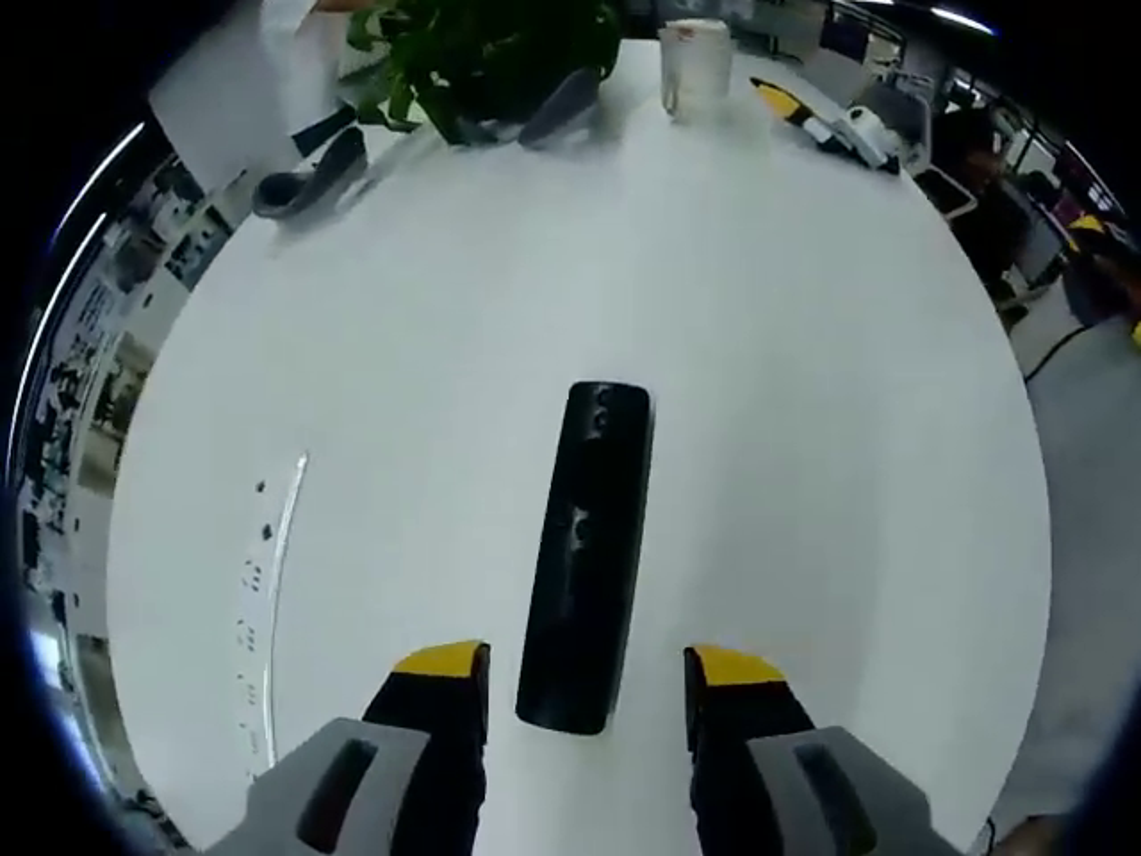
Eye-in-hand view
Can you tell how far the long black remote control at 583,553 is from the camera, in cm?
Depth: 14 cm.
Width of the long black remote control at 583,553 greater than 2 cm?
Yes.
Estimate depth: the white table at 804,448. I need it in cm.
Around 16 cm.
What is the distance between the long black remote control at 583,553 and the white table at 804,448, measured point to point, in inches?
It comes to 5 in.
